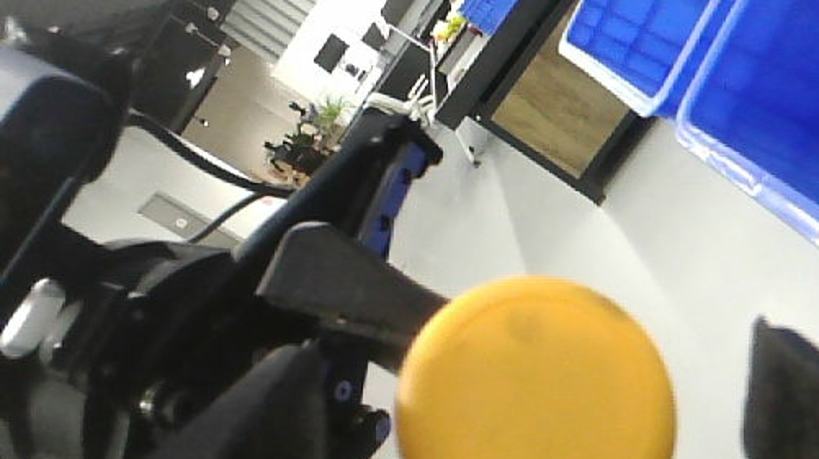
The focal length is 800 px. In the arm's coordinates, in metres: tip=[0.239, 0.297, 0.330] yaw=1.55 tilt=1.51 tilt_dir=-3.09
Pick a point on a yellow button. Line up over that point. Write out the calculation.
Yellow button: at (535, 410)
Going straight down, the gripper lands at: (538, 396)
Offset right in the image ~ 0.005 m
Offset up in the image ~ -0.010 m
Image right, in the arm's axes = (cos(yaw), sin(yaw)) = (cos(1.55), sin(1.55)) = (0.021, 1.000)
Image up, in the arm's axes = (-sin(yaw), cos(yaw)) = (-1.000, 0.021)
Move = offset right * image right + offset up * image up = 0.005 * (0.021, 1.000) + (-0.010) * (-1.000, 0.021) = (0.010, 0.005) m
New position = tip + move = (0.239, 0.297) + (0.010, 0.005) = (0.249, 0.302) m
Length of the move = sqrt(0.010**2 + 0.005**2) = 0.011 m
Lined up already (within 0.02 m)? 0.011 < 0.02, so yes
